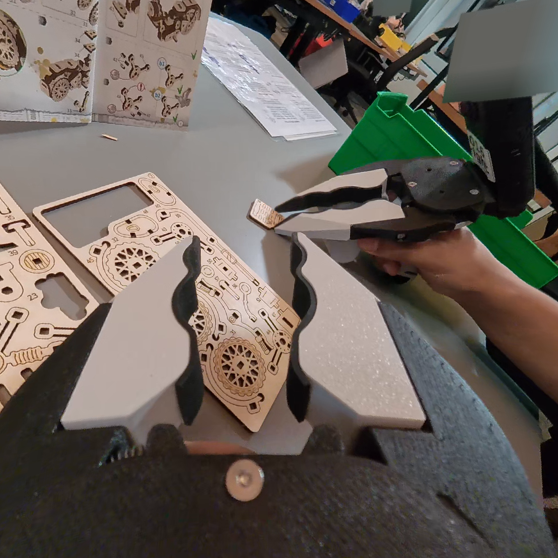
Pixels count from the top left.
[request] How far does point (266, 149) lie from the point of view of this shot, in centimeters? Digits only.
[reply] 35.7
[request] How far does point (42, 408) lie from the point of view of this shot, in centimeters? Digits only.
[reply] 6.1
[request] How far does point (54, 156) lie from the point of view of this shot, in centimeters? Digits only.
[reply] 17.9
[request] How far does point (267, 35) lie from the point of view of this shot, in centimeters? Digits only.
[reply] 248.9
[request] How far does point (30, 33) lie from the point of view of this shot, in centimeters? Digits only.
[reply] 15.4
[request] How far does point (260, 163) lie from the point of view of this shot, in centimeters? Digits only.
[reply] 32.9
